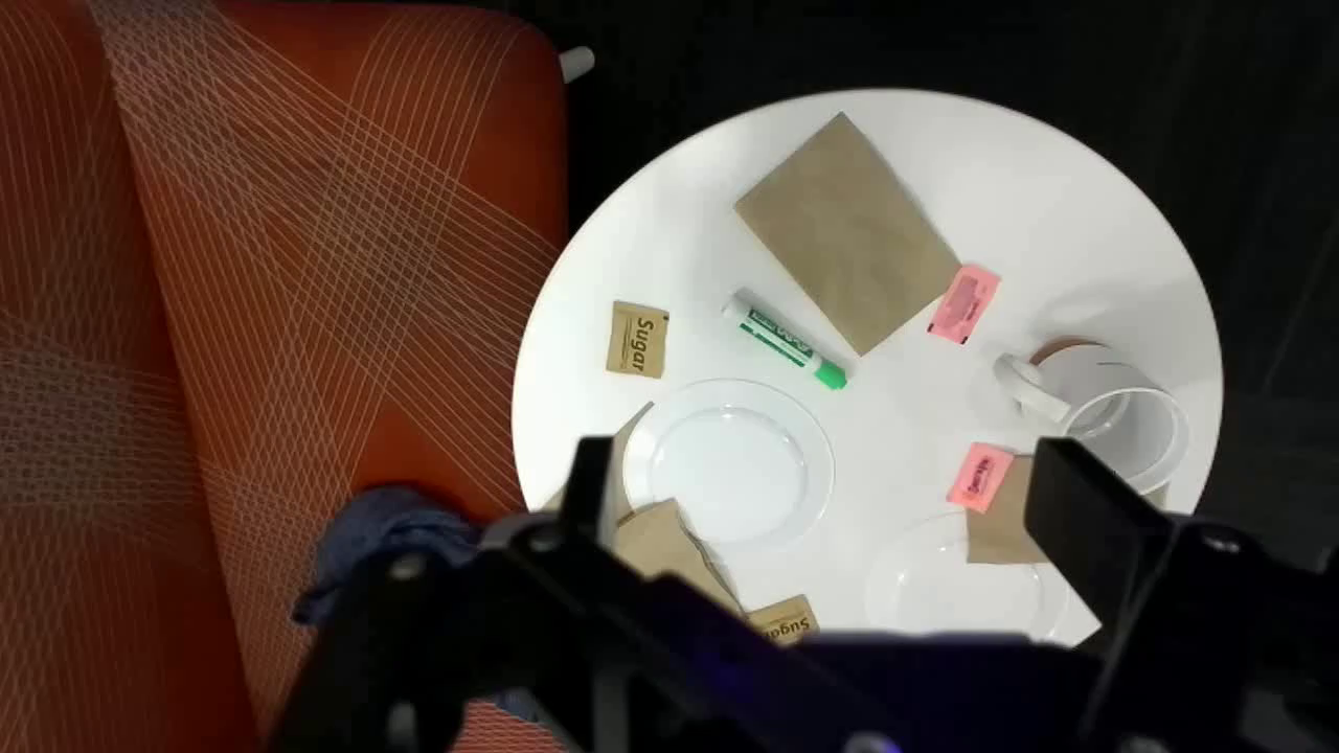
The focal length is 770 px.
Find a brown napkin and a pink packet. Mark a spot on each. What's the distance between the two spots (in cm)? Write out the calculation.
Brown napkin: at (834, 218), depth ≈ 59.8 cm
Pink packet: at (974, 286), depth ≈ 61.1 cm
Difference in the image plane ≈ 12.5 cm
Depth difference = 61.1 − 59.8 = 1.3 cm
Total distance = √(difference in the image plane² + depth difference²) = √(12.5² + 1.3²) = 12.6 cm
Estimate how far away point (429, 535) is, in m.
1.006
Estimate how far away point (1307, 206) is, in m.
1.236
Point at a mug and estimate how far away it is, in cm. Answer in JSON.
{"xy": [1090, 398], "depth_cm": 53.3}
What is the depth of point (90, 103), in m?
0.877
